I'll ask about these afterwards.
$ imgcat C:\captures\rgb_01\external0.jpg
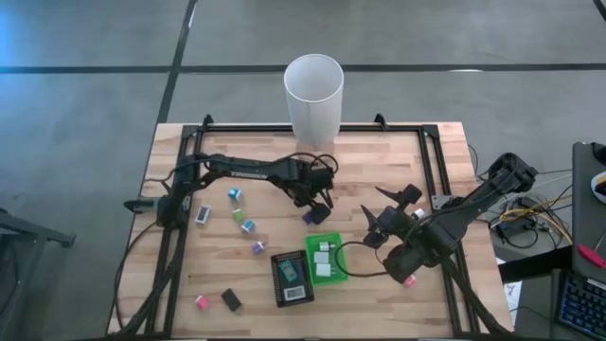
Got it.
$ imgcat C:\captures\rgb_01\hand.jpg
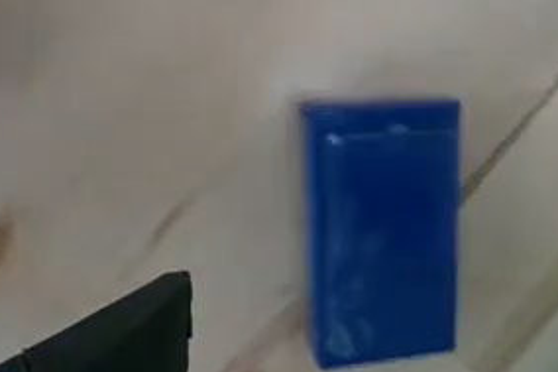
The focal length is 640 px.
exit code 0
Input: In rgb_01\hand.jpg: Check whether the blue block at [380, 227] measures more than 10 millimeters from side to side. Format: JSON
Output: {"result": true}
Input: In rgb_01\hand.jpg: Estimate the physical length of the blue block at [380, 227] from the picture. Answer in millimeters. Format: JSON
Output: {"result_mm": 60}
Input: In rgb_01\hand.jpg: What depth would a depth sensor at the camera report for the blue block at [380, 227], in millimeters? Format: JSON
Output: {"result_mm": 141}
